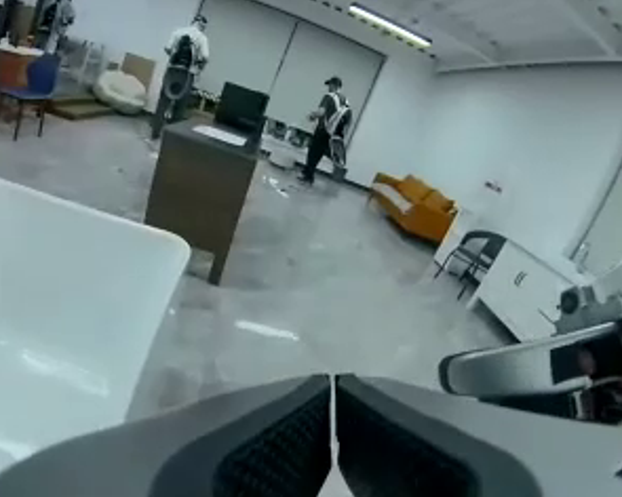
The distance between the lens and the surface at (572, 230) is 2.29m.
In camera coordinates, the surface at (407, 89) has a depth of 4.66m.
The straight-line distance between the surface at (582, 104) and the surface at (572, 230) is 1.29m.
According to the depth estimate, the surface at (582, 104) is 2.30m from the camera.
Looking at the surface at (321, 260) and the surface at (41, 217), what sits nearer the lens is the surface at (41, 217).
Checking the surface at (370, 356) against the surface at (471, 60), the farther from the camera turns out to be the surface at (471, 60).
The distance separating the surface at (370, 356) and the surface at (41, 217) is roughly 1.55m.
